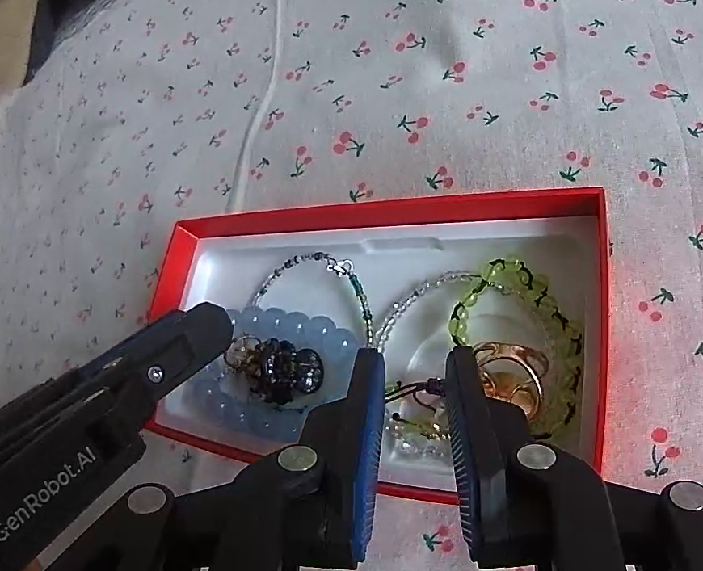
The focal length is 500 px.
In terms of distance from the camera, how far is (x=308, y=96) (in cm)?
27.7

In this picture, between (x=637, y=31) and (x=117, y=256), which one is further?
(x=117, y=256)

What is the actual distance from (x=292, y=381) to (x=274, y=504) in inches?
3.98

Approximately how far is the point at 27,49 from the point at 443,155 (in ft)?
2.507

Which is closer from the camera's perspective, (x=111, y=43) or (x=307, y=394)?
(x=307, y=394)

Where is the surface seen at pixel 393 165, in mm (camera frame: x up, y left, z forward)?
(56, -19, 225)

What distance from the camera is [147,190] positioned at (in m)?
0.319

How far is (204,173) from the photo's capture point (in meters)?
0.298

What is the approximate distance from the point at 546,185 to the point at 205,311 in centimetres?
13.8

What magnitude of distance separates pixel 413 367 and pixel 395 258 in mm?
40

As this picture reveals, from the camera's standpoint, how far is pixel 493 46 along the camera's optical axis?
0.750 ft

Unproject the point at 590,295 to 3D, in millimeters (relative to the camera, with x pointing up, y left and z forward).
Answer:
(-4, -69, 134)

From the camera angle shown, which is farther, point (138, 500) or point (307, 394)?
point (307, 394)

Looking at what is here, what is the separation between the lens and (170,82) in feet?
1.166

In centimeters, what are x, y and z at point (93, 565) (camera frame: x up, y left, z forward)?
(-4.3, 4.0, 6.0)

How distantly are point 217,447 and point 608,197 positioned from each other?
0.176 meters

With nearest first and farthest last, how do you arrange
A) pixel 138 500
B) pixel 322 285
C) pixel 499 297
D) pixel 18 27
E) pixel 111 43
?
pixel 138 500 → pixel 499 297 → pixel 322 285 → pixel 111 43 → pixel 18 27

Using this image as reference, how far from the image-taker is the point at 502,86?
216mm

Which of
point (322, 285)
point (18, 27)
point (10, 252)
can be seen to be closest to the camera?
point (322, 285)

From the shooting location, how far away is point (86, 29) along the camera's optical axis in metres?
0.436

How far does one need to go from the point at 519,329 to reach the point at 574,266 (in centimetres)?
2.6

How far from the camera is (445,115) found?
21.9 centimetres

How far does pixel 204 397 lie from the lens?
0.190 meters
